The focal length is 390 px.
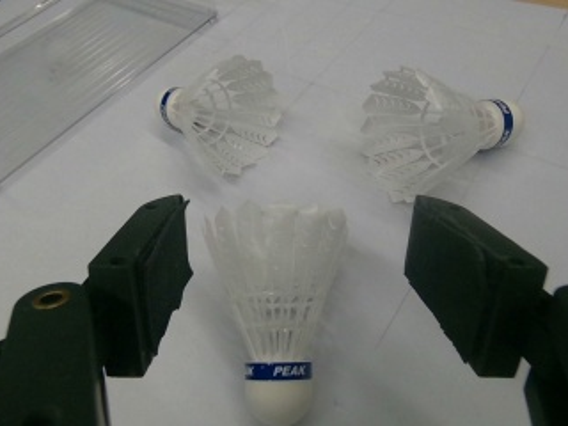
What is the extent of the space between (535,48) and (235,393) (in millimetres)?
287

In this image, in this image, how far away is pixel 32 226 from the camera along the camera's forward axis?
222 mm

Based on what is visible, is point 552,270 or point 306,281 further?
point 552,270

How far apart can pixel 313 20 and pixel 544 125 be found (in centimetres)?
18.7

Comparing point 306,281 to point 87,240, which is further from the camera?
point 87,240

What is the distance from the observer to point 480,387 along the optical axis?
15.2cm

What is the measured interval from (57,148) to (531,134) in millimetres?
299

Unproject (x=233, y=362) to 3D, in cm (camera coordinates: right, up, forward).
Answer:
(-2.2, -6.5, 16.6)

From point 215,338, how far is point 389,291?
8.2cm

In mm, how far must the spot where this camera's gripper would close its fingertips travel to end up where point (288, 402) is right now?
63

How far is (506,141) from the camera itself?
20.7cm

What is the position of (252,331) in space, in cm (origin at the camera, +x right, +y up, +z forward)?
(-1.2, -4.4, 14.3)

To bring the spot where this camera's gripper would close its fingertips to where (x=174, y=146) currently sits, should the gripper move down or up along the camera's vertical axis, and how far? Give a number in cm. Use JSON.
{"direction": "up", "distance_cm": 5.2}

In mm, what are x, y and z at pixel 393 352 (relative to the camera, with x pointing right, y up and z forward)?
(45, -58, 163)

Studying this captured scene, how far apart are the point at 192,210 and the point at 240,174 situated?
34mm

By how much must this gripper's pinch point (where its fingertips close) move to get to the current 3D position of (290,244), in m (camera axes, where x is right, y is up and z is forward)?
(-0.002, -0.003, 0.028)

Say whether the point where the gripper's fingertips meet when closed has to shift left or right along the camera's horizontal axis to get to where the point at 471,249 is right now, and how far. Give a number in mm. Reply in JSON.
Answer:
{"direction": "right", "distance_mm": 35}

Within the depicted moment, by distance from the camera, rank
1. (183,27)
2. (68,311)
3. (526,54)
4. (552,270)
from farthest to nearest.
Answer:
(183,27) > (526,54) > (552,270) > (68,311)

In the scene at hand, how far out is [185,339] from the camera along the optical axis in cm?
17.4

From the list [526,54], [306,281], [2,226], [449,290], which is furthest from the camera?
[526,54]

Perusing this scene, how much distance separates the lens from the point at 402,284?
179 mm

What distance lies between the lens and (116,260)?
0.238 feet

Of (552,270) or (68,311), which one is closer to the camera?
(68,311)

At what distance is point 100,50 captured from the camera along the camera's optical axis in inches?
12.70

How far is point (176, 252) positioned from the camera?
3.68 inches

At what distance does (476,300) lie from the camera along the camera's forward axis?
7.9cm

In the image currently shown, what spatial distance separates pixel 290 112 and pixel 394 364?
165mm
